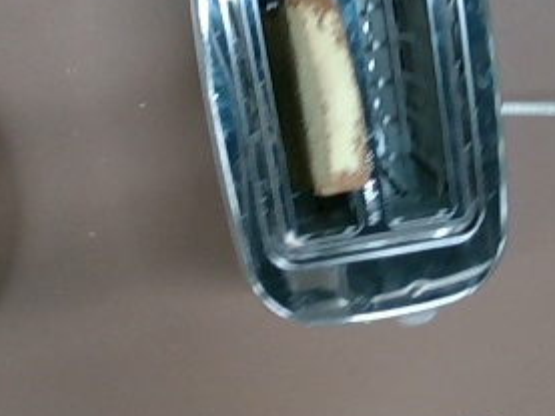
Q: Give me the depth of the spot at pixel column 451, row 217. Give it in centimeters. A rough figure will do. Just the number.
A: 44
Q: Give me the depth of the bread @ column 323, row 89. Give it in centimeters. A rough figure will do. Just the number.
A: 37
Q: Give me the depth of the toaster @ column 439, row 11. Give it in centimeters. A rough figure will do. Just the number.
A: 40
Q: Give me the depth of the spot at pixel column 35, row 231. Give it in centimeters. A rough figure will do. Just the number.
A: 61
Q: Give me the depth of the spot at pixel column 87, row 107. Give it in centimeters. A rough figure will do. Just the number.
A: 59
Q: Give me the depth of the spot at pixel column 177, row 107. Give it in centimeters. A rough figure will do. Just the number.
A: 59
